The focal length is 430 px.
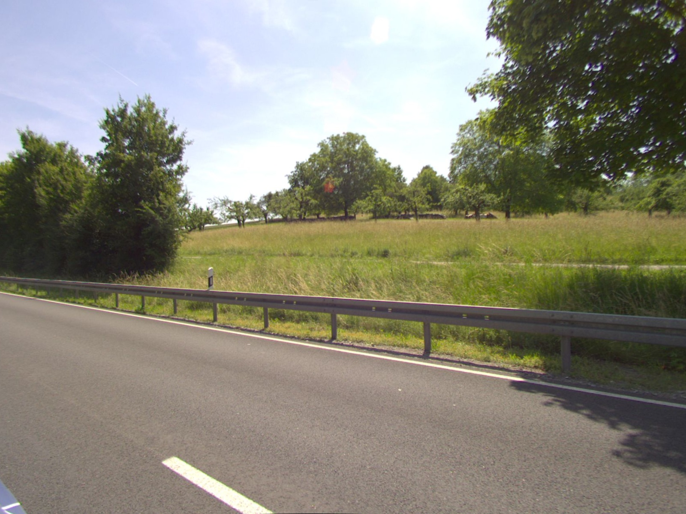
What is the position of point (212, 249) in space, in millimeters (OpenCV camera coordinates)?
(-11133, -649, 35708)

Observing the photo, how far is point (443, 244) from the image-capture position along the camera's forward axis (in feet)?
69.3

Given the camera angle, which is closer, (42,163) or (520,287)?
(520,287)

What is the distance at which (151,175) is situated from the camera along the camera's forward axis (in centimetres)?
2217

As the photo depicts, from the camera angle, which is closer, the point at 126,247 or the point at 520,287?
the point at 520,287

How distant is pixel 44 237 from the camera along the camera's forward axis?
97.4 feet

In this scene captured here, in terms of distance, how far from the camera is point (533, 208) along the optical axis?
43518 mm

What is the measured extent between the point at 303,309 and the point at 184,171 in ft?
68.0

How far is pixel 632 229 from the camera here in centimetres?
1873

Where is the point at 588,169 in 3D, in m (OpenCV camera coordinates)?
(5.00, -1.74, 9.07)

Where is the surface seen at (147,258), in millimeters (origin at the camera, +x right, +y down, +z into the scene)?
(-11208, 91, 23832)

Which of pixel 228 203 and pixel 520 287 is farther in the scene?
pixel 228 203

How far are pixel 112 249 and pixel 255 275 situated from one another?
45.4ft

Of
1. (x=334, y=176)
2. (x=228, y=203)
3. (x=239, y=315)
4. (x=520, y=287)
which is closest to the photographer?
(x=520, y=287)

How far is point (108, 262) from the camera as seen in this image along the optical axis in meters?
24.9

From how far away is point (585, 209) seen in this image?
71.7 metres

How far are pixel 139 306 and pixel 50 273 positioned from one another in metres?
18.1

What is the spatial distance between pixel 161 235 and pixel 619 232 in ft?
72.0

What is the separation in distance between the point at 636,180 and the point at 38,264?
40.5m

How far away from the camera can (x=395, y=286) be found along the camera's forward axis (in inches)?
489

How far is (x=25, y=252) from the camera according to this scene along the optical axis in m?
40.1

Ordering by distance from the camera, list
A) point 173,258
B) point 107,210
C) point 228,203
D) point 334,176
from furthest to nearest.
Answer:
point 228,203 → point 334,176 → point 107,210 → point 173,258

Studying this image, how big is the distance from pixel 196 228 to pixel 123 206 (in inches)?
1297
